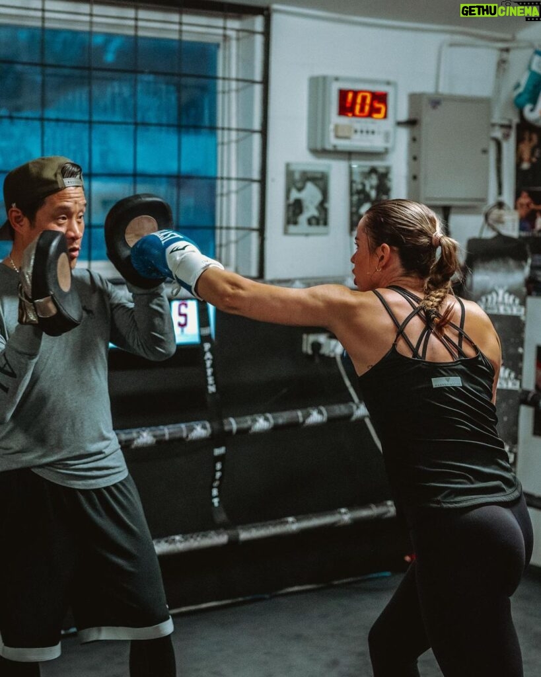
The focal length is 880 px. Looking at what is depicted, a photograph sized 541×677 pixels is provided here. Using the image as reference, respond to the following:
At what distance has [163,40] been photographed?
3.37 meters

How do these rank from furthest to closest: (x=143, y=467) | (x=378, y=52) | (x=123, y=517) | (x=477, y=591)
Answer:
1. (x=378, y=52)
2. (x=143, y=467)
3. (x=123, y=517)
4. (x=477, y=591)

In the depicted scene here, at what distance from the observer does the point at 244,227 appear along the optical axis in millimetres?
3531

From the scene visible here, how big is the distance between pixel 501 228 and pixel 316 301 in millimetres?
2366

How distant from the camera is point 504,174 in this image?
158 inches

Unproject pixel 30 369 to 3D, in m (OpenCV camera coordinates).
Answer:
(-0.49, 0.06, 1.82)

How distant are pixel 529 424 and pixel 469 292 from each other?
24.5 inches

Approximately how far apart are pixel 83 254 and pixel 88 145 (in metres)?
0.41

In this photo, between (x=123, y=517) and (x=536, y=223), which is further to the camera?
(x=536, y=223)

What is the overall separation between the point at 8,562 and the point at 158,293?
706 millimetres

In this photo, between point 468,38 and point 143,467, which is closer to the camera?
point 143,467

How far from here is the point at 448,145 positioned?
3.81 meters

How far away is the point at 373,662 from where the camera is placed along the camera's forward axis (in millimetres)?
1989

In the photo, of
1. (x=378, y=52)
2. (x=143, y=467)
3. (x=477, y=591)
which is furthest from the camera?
(x=378, y=52)

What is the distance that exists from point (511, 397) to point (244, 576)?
1.26 m

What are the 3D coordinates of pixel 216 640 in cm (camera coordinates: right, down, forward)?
(-18, 103, 301)

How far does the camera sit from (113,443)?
2090 mm

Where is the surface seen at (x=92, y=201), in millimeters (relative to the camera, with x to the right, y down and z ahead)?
(-664, -508, 3291)

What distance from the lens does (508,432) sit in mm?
3564

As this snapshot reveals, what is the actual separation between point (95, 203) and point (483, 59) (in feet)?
6.21

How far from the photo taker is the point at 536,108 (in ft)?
12.7

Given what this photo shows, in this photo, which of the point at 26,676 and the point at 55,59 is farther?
the point at 55,59

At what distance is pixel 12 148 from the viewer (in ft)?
10.3
